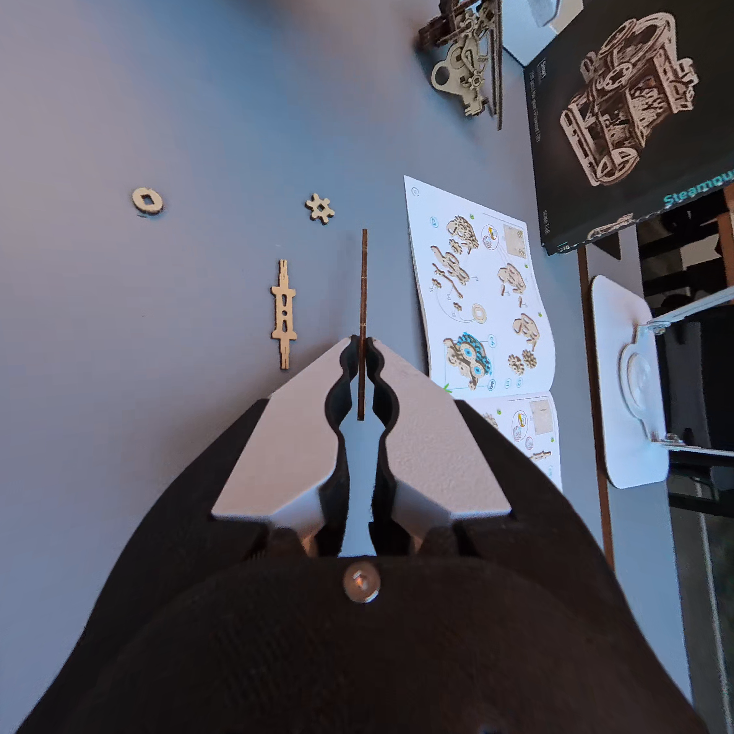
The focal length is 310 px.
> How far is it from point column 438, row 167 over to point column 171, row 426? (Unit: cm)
23.6 cm
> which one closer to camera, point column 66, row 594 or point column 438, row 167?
Point column 66, row 594
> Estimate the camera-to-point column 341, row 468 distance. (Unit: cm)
7.4 cm
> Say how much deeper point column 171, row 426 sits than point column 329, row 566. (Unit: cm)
6.9 cm
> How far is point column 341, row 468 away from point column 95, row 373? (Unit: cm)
10.1 cm
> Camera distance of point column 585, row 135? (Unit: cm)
25.8 cm
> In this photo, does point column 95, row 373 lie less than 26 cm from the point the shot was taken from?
Yep
